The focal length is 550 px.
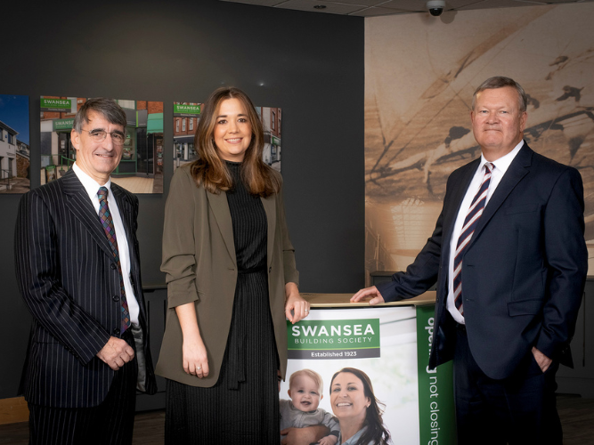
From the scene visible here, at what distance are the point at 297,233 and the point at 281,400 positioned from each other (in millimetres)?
2731

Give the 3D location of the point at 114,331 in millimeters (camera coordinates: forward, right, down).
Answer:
(1892, -631, 377)

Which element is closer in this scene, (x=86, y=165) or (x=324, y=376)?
(x=86, y=165)

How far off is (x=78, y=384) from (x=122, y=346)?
0.60ft

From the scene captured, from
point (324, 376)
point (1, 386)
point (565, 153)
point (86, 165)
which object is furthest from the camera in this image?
point (565, 153)

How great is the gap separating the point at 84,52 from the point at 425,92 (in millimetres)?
2932

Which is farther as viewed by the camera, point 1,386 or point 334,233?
point 334,233

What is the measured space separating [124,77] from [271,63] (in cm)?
128

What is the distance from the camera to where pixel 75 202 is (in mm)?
1893

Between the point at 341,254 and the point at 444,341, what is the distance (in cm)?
285

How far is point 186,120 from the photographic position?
4.50 meters

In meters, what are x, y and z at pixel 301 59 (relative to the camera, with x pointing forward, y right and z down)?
(4.96, 0.04, -1.48)

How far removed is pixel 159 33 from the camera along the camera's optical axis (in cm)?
444

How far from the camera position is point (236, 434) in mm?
2030

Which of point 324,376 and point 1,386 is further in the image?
point 1,386

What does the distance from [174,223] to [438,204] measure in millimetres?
3524

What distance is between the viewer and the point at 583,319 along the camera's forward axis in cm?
447

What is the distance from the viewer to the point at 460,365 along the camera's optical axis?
2274 mm

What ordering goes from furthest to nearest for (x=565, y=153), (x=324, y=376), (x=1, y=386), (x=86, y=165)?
(x=565, y=153), (x=1, y=386), (x=324, y=376), (x=86, y=165)

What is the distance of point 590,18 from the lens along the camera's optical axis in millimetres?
4705

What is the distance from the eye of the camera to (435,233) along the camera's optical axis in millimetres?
2590

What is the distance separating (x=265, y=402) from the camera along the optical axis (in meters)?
2.08

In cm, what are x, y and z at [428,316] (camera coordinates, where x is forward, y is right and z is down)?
(249, 60, 43)
